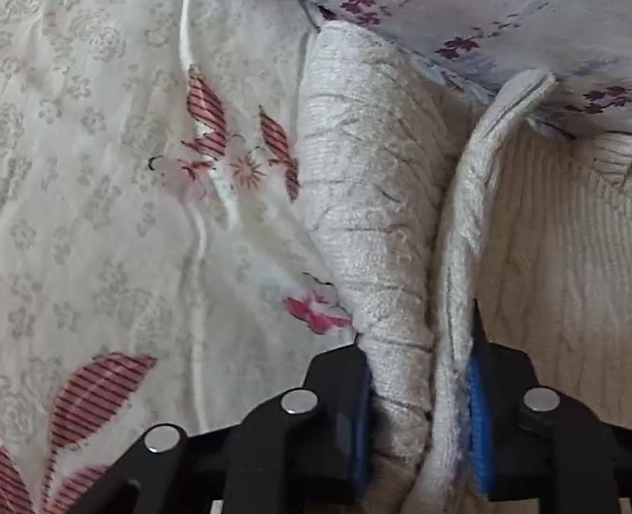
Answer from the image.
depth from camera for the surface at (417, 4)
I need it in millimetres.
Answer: 123 mm or so.
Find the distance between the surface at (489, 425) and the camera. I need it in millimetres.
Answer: Estimated at 75 mm.
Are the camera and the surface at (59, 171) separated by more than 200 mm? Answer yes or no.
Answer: No.
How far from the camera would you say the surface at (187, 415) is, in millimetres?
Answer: That's 109 mm.
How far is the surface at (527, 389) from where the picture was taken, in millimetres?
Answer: Around 80 mm.
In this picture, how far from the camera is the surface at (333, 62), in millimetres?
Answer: Its depth is about 120 mm.
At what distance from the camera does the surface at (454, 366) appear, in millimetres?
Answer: 102 mm from the camera.
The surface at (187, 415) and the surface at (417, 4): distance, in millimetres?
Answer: Close to 135 mm.
